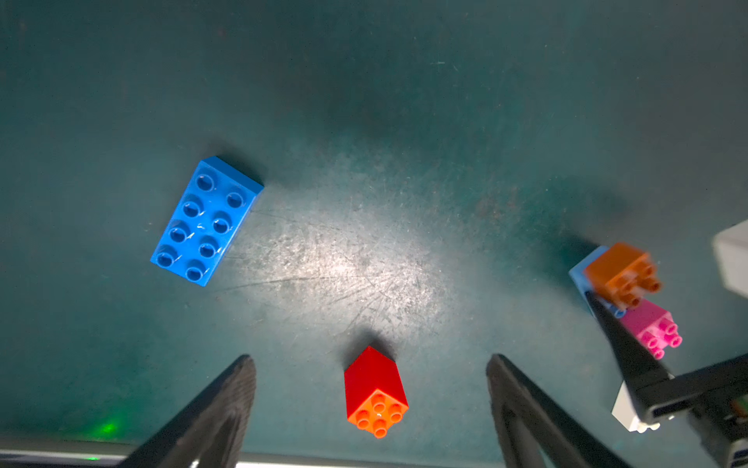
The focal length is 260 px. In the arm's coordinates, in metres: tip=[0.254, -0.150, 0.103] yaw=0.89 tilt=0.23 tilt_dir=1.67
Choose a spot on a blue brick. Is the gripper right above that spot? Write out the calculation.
Blue brick: at (207, 221)
Going straight down, the gripper lands at: (349, 262)
Gap right in the picture ≈ -0.078 m
Gap up in the picture ≈ 0.037 m
Picture right, in the arm's axes = (cos(yaw), sin(yaw)) = (cos(0.89), sin(0.89)) = (0.629, 0.777)
Picture up, in the arm's axes = (-sin(yaw), cos(yaw)) = (-0.777, 0.629)
Move = gap right · picture right + gap up · picture up = -0.078 · (0.629, 0.777) + 0.037 · (-0.777, 0.629) = (-0.078, -0.037) m
Target = tip + move = (0.254, -0.150) + (-0.078, -0.037) = (0.176, -0.187) m
Distance to move = √((-0.078)² + (-0.037)²) = 0.086 m
Lined up (within 0.02 m)? 0.086 ≥ 0.02, so no
